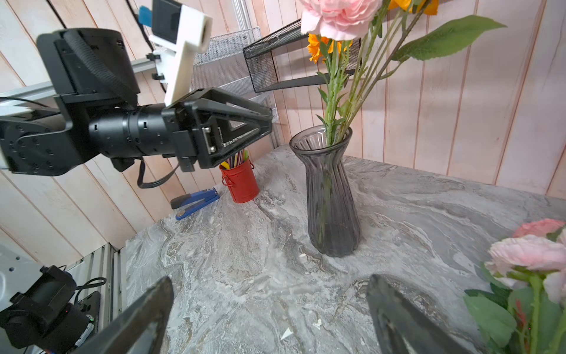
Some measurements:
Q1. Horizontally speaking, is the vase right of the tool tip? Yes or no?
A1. Yes

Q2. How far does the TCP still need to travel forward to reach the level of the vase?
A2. I'd say 20.2 centimetres.

